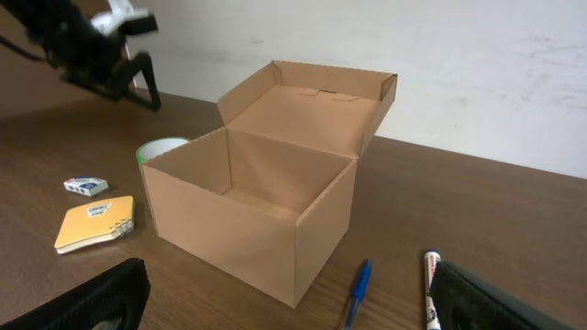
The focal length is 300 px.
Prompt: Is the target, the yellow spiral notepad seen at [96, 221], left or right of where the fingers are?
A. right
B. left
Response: B

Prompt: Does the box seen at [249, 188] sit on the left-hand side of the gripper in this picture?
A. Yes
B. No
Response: A

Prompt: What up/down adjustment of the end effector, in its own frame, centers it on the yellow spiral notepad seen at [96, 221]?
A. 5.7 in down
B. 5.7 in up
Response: A

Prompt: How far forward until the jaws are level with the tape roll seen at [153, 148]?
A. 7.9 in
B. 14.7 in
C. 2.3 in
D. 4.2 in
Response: B

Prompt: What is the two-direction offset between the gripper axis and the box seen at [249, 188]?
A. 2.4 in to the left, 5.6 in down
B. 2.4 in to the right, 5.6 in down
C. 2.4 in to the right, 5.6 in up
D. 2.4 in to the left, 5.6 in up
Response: A

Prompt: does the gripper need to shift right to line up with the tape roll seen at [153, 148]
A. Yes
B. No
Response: B

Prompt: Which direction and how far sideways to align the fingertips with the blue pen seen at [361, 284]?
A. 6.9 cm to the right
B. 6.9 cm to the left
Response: A

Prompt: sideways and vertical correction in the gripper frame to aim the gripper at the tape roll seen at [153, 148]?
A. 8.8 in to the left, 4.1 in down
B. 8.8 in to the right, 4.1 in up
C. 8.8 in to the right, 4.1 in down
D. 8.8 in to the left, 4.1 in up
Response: A

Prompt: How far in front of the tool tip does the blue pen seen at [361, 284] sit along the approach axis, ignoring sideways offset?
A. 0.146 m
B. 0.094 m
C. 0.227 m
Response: A

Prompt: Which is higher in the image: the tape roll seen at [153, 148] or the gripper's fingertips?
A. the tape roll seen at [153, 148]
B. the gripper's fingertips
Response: A

